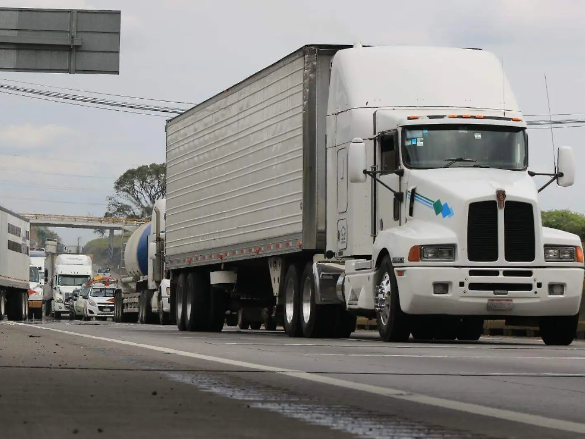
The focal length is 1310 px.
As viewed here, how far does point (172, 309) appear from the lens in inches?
1172

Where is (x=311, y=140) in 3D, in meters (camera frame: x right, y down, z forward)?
(0.30, -1.27, 21.14)

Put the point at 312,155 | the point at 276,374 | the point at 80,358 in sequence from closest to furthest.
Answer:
1. the point at 276,374
2. the point at 80,358
3. the point at 312,155

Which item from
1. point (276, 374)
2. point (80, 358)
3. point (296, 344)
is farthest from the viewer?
point (296, 344)

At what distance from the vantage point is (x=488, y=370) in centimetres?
1210

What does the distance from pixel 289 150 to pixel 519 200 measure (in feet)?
16.2

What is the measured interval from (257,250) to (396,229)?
5.25 m

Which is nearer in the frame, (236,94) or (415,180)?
(415,180)

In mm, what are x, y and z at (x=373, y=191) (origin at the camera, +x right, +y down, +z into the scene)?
(1204, -420, 19575)

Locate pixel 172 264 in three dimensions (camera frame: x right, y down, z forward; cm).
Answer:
(-271, 103, 2962)

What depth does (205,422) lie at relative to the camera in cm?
698

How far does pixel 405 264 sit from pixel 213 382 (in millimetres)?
8453

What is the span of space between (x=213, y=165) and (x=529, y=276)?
382 inches

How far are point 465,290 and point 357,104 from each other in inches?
140

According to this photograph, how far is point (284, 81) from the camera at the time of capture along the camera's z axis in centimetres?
2203

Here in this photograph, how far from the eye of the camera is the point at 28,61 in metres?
27.1

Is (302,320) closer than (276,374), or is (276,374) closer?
(276,374)

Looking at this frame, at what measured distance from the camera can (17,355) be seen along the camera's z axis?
1340 cm

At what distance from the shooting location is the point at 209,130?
87.5 feet

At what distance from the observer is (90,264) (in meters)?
72.1

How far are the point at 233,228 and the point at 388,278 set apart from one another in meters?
6.73

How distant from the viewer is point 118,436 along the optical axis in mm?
6344
